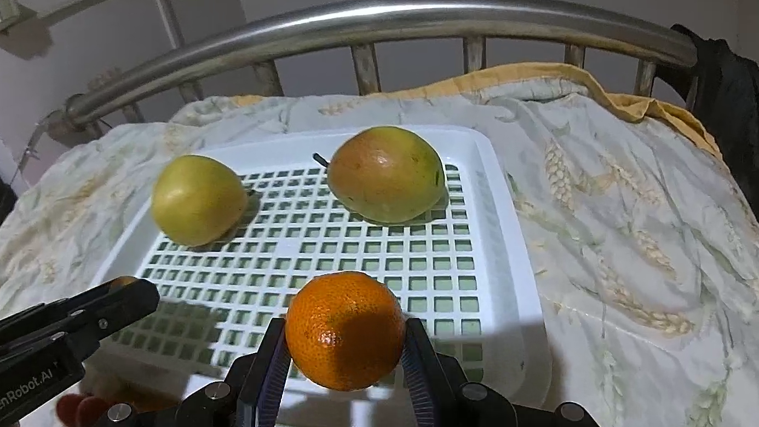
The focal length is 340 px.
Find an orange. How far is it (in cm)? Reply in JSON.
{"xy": [345, 323], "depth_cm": 9.9}
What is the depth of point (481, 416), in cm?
6.7
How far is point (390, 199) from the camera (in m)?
0.211
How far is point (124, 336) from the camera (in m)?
0.211
